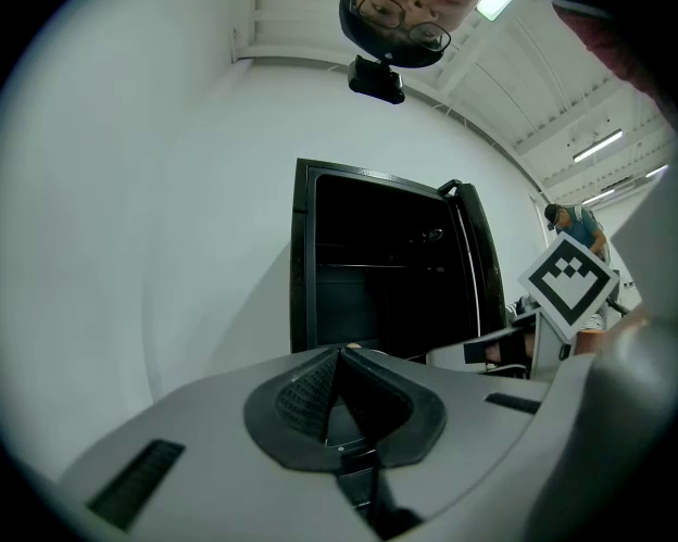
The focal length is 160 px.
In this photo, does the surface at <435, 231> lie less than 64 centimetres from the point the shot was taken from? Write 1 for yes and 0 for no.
1
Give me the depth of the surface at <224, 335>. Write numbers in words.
forty-one centimetres
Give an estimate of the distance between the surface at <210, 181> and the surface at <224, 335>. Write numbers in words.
fifty-three centimetres
